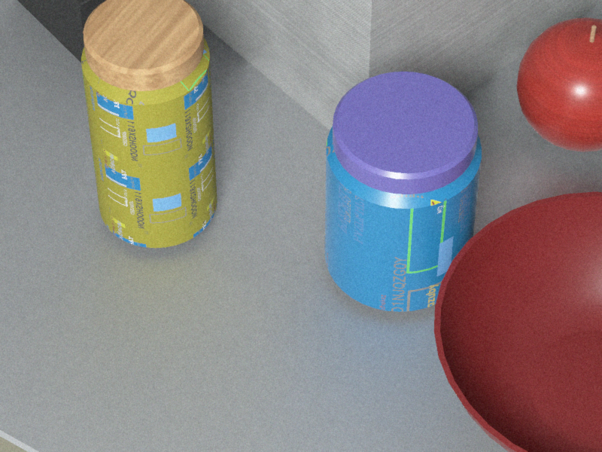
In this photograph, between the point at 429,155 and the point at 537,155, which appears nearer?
the point at 429,155

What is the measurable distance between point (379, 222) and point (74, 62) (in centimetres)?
25.7

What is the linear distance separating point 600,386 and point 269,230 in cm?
19.5

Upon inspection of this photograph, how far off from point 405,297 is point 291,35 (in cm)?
16.7

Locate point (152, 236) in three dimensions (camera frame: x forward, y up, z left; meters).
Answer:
(1.032, -0.006, 0.077)

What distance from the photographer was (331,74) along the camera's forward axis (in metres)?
1.063

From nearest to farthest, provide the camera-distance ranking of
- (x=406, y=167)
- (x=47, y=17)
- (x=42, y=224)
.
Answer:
(x=406, y=167)
(x=42, y=224)
(x=47, y=17)

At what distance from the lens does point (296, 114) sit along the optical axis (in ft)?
3.632

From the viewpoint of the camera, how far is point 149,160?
98.5 cm

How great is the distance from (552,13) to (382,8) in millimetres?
164

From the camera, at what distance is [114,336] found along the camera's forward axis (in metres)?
1.011

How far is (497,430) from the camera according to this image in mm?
943

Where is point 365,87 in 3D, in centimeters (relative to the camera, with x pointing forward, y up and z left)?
(97.2, 6.8, -3.2)

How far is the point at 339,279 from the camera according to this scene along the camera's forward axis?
101.8 cm

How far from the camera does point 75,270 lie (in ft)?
3.405

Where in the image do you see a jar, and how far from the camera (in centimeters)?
[399,188], 94.3 centimeters

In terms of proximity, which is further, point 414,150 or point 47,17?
point 47,17

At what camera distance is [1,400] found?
3.235 ft
